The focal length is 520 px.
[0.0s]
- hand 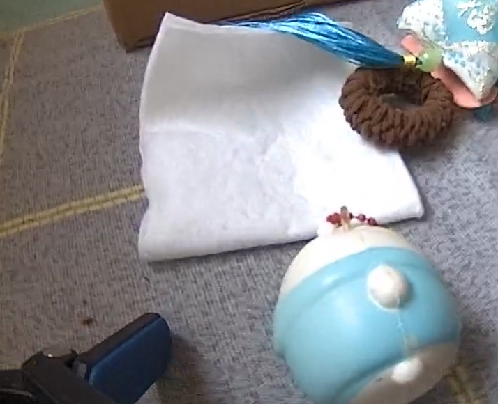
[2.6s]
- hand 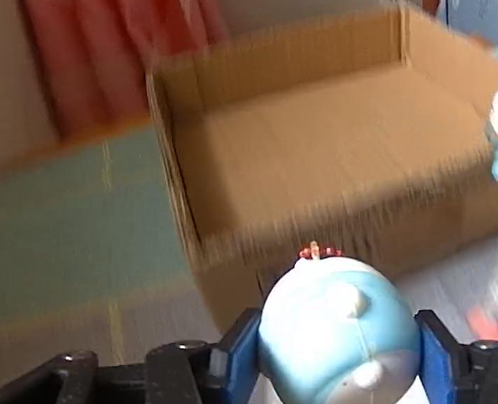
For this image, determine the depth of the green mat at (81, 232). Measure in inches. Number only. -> 15.7
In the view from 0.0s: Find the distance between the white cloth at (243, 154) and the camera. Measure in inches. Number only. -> 7.6
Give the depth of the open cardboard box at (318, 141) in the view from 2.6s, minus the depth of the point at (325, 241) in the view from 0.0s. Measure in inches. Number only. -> 11.1
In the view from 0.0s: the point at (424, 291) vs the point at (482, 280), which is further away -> point at (482, 280)
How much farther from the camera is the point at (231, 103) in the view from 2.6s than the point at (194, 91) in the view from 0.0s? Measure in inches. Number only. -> 10.8
